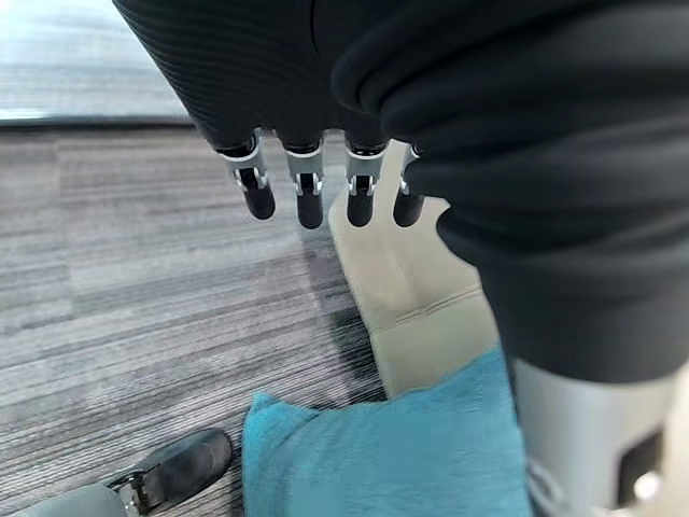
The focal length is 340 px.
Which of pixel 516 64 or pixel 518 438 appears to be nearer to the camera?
pixel 516 64

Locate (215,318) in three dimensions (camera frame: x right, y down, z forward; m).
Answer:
(-0.215, 0.064, 0.533)

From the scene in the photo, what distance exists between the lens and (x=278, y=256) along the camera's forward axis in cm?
60.5

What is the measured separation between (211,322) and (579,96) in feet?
1.813

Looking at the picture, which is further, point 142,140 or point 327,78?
point 142,140

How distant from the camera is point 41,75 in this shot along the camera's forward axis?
0.575 meters

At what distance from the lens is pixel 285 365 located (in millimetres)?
531

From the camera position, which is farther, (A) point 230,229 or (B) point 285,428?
(A) point 230,229

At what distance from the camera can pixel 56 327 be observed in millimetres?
469

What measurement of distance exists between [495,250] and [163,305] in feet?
1.833

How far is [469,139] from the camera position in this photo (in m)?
0.058

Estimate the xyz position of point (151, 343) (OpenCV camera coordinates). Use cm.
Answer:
(-29.4, 9.6, 49.6)

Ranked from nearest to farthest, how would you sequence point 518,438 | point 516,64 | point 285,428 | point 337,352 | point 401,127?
point 516,64 → point 401,127 → point 518,438 → point 285,428 → point 337,352

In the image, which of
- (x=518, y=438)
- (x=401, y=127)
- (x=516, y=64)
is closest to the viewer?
(x=516, y=64)

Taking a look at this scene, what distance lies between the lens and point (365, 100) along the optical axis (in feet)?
0.235

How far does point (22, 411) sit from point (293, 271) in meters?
0.404

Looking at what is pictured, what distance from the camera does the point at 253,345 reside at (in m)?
0.531

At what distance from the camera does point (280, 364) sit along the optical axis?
1.738ft

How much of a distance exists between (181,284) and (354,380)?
1.042ft

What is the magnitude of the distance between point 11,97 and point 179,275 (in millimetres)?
411

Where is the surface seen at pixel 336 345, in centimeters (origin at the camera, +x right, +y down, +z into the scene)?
(-2.6, 11.4, 56.6)

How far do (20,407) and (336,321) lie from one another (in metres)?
0.436

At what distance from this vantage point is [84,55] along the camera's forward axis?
2.021 feet
